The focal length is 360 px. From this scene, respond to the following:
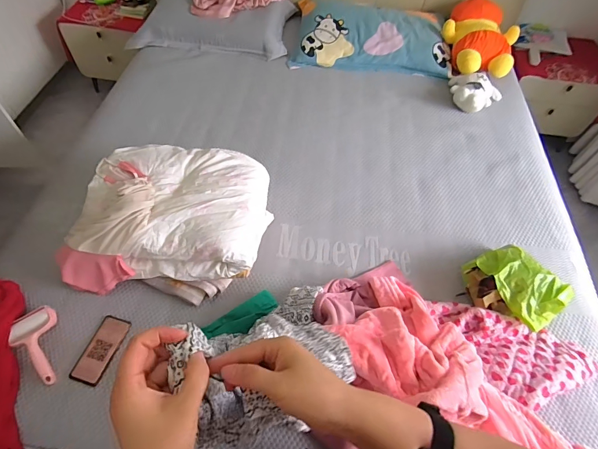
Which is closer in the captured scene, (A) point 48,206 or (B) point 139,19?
(A) point 48,206

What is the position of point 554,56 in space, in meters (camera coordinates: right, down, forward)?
(1.267, -0.835, 1.806)

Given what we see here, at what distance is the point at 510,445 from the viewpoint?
33.3 centimetres

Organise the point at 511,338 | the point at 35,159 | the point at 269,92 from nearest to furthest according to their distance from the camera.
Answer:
1. the point at 511,338
2. the point at 269,92
3. the point at 35,159

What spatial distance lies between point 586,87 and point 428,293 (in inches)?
61.76

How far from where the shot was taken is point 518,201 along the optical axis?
48.42 inches

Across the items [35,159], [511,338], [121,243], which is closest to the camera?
[121,243]

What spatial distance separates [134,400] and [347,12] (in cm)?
171.0

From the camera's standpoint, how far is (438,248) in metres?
1.117

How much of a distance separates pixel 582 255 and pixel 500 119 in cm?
58.3

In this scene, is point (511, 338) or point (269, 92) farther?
point (269, 92)

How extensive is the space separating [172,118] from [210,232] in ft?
2.351

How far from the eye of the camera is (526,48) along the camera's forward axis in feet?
5.891

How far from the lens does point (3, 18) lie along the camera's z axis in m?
1.692

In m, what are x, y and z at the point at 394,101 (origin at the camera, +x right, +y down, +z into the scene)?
(0.386, -0.501, 1.461)

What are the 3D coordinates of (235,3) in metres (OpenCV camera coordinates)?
(-0.289, -1.002, 1.583)

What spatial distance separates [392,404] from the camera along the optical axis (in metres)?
0.338

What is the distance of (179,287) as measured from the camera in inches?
36.90

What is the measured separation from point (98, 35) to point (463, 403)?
2.156 meters

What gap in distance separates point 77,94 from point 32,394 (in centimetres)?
183.2

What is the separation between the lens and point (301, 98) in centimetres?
144.4

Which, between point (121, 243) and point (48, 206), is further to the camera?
point (48, 206)

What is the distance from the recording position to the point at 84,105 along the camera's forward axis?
203.8 centimetres
